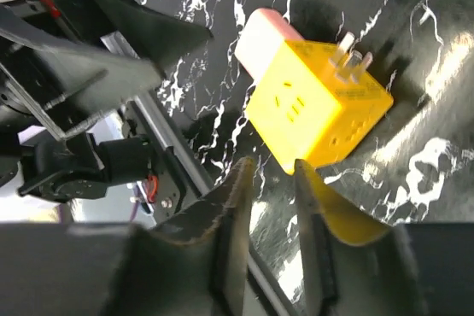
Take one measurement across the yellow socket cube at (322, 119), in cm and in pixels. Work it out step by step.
True span ≈ 7.7 cm
Edge pixels: (267, 70), (354, 147)
Apparent span = √((354 − 267)² + (147 − 70)²) = 116 px
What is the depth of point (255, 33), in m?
0.226
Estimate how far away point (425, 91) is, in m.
0.198
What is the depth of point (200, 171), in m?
0.397
